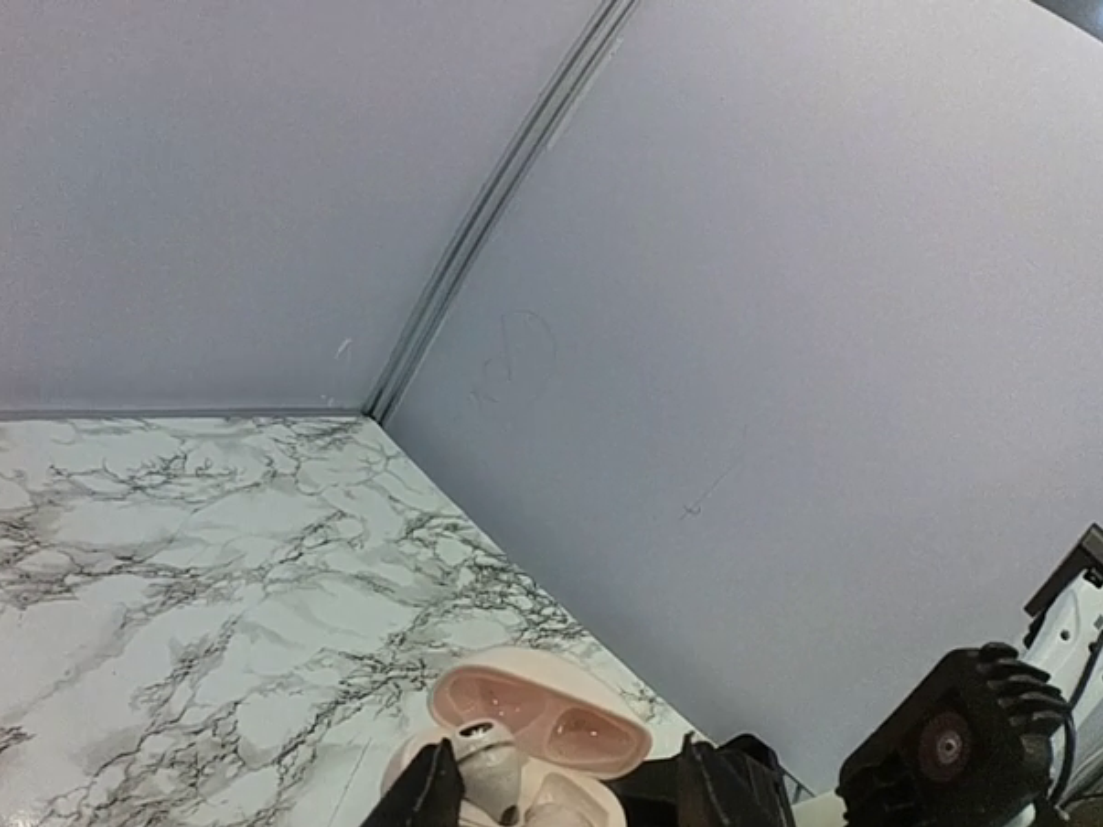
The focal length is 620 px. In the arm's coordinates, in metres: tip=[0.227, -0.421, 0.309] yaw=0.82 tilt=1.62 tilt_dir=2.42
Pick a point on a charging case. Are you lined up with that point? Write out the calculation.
Charging case: pixel (580, 740)
Spot straight below the gripper: below the picture
Offset right in the picture ≈ 0.008 m
Offset up in the picture ≈ 0.019 m
Picture right, in the arm's axes = (cos(yaw), sin(yaw)) = (cos(0.82), sin(0.82)) = (0.682, 0.731)
Picture up, in the arm's axes = (-sin(yaw), cos(yaw)) = (-0.731, 0.682)
Move = offset right × picture right + offset up × picture up = 0.008 × (0.682, 0.731) + 0.019 × (-0.731, 0.682) = (-0.008, 0.019) m
Goal = tip + move = (0.227, -0.421) + (-0.008, 0.019) = (0.219, -0.402) m
Distance to move = √((-0.008)² + 0.019²) = 0.021 m
Lined up (within 0.02 m)? 0.021 ≥ 0.02, so no
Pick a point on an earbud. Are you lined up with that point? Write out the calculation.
Earbud: pixel (487, 754)
Spot straight below the gripper: below the picture
Offset right in the picture ≈ -0.010 m
Offset up in the picture ≈ 0.009 m
Picture right, in the arm's axes = (cos(yaw), sin(yaw)) = (cos(0.82), sin(0.82)) = (0.682, 0.731)
Picture up, in the arm's axes = (-sin(yaw), cos(yaw)) = (-0.731, 0.682)
Move = offset right × picture right + offset up × picture up = -0.010 × (0.682, 0.731) + 0.009 × (-0.731, 0.682) = (-0.013, -0.001) m
Goal = tip + move = (0.227, -0.421) + (-0.013, -0.001) = (0.214, -0.422) m
Distance to move = √((-0.013)² + (-0.001)²) = 0.013 m
Lined up (within 0.02 m)? 0.013 < 0.02, so yes
